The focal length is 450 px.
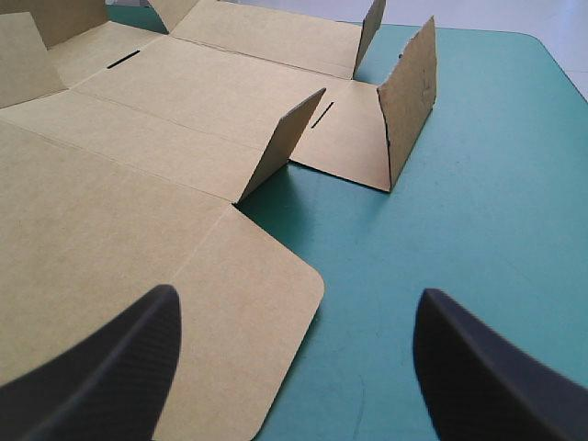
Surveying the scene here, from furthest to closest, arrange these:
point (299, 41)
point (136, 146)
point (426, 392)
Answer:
point (299, 41)
point (136, 146)
point (426, 392)

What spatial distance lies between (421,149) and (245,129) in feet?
0.601

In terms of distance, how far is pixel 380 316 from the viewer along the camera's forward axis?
12.36 inches

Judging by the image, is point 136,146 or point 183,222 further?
point 136,146

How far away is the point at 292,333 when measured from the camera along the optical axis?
0.300m

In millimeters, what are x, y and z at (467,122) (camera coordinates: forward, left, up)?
(511, -195, 86)

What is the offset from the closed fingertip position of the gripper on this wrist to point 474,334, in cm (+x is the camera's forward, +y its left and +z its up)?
(-2.8, -3.6, 0.4)

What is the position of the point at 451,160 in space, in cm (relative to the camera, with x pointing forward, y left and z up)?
(45.6, -15.9, 3.9)

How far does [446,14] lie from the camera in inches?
30.55

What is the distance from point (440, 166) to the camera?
1.467ft

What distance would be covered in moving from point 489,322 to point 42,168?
0.388 meters

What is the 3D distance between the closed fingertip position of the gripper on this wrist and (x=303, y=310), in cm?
19.6

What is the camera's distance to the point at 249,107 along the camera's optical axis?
512 mm

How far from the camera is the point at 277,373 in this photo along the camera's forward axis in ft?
0.913

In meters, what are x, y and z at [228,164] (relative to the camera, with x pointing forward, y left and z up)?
(0.432, 0.061, 0.033)

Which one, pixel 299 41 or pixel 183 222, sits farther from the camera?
pixel 299 41

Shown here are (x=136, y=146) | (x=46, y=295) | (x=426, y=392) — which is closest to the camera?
(x=426, y=392)

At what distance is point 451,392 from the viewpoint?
0.321 ft

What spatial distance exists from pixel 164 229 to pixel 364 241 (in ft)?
0.525

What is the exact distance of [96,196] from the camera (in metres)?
0.386

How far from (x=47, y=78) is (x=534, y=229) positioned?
1.685 ft

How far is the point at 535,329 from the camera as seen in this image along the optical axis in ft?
1.029

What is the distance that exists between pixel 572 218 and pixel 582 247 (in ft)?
0.118

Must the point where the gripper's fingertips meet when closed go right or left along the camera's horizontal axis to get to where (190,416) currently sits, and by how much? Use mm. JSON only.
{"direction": "left", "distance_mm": 58}

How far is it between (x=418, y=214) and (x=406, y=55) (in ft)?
0.466

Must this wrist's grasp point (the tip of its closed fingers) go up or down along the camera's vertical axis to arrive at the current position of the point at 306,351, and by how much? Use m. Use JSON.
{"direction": "down", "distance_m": 0.065}

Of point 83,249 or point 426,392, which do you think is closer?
point 426,392
